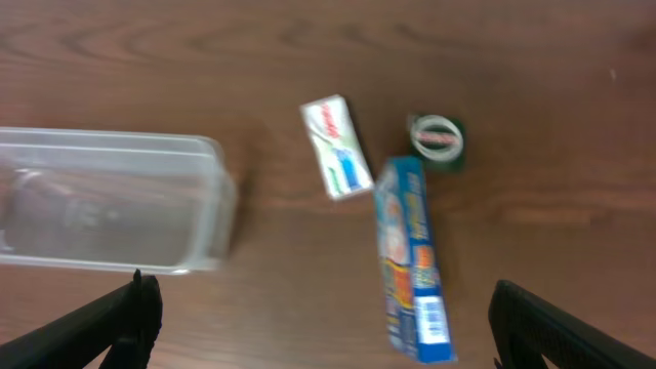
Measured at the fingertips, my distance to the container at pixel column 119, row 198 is 0.41 metres.
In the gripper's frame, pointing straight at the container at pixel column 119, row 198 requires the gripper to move down.
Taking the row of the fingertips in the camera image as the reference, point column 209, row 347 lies below it.
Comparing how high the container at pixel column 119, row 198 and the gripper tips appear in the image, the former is higher.
